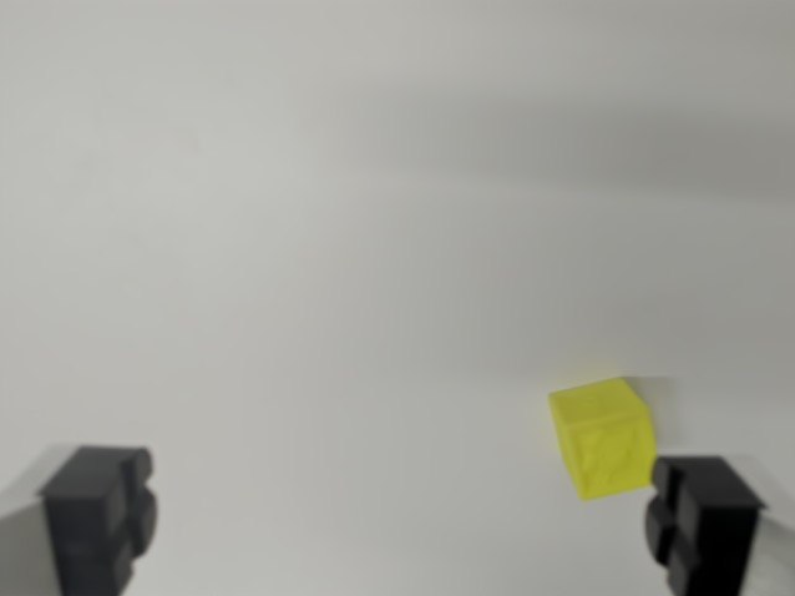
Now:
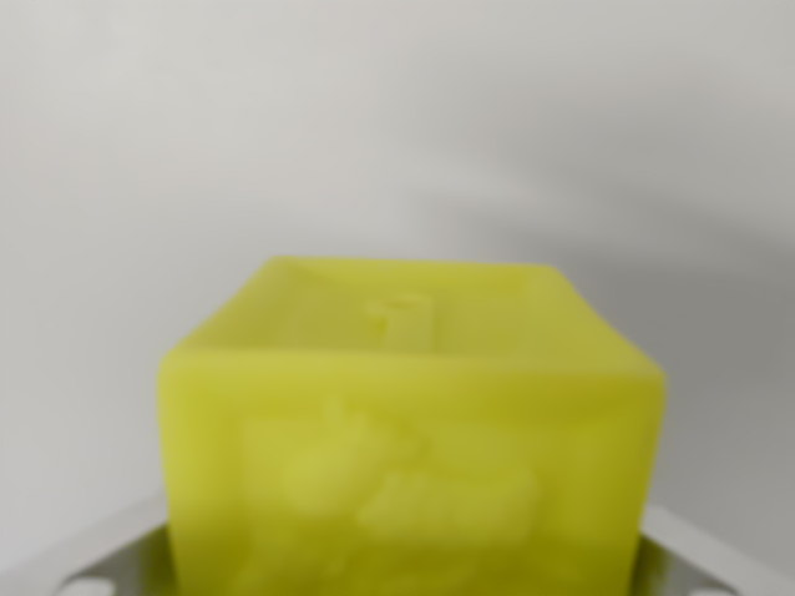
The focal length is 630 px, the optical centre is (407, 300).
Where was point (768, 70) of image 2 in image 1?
[757, 280]
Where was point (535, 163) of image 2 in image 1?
[648, 357]
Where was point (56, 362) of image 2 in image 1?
[422, 521]
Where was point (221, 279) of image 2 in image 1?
[498, 457]
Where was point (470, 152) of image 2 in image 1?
[612, 361]
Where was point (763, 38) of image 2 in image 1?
[749, 266]
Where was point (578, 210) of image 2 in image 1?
[678, 372]
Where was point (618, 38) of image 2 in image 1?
[674, 288]
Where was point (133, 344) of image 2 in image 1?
[460, 501]
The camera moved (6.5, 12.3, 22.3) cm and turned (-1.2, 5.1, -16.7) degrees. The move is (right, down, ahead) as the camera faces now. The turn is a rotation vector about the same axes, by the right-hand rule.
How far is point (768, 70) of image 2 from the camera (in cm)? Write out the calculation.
Match in image 1: (757, 280)
Lens distortion: small
Without the rotation = (757, 280) rotated by (1.2, -5.1, 16.7) degrees = (681, 357)
Disparity in y = 357 - 70 = 287 px
Pixels from centre = 357 - 300 = 57 px
Depth = (focal length * move down - pixels from centre * move ahead) / disparity = (630 * 12.3 - 57 * 22.3) / 287 = (7749 - 1271.1) / 287 = 6477.9 / 287 = 22.6 cm
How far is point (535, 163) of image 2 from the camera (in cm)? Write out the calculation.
Match in image 1: (648, 357)
Lens distortion: small
Without the rotation = (648, 357) rotated by (1.2, -5.1, 16.7) degrees = (562, 399)
Disparity in y = 399 - 163 = 236 px
Pixels from centre = 399 - 300 = 99 px
Depth = (focal length * move down - pixels from centre * move ahead) / disparity = (630 * 12.3 - 99 * 22.3) / 236 = (7749 - 2207.7) / 236 = 5541.3 / 236 = 23.5 cm
